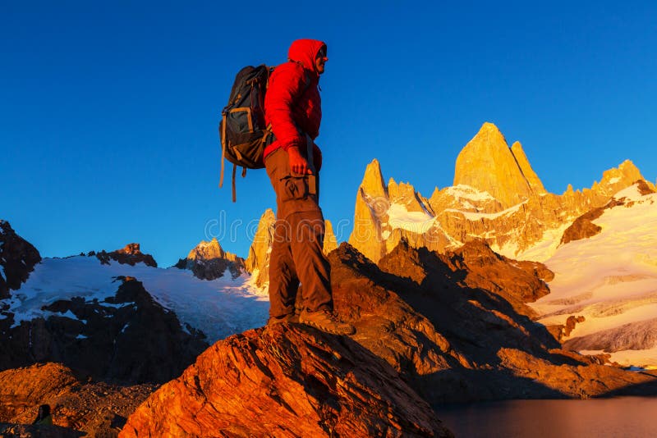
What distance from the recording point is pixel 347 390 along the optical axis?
13.0ft

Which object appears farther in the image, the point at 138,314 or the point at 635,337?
the point at 635,337

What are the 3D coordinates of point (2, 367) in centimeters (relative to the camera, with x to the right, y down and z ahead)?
(-2206, 1007, 3516)

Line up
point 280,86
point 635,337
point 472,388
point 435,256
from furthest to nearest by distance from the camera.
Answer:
point 435,256 → point 635,337 → point 472,388 → point 280,86

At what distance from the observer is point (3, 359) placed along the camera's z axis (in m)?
36.4

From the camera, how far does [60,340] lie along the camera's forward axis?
1714 inches

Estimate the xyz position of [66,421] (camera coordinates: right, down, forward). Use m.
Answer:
(-4.22, 3.26, 8.39)

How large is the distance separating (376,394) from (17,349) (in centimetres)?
4268

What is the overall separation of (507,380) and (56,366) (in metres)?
28.6

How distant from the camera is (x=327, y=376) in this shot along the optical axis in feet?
13.0

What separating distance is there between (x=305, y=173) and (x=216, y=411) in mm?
2172

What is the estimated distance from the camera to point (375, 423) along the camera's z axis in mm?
3758

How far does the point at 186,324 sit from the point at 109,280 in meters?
10.9

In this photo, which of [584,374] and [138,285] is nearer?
[584,374]

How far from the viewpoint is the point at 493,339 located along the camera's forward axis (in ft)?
139

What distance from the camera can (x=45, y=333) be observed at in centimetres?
4169

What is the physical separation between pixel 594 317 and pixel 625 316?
392 cm

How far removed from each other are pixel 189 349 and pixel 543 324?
47.4 m

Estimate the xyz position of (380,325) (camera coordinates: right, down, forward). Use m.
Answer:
(2.90, 5.92, 28.98)

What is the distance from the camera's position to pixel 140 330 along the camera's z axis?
47.8 meters

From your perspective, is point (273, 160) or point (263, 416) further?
point (273, 160)

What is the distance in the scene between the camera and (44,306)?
48125 millimetres

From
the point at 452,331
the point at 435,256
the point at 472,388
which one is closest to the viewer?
the point at 472,388
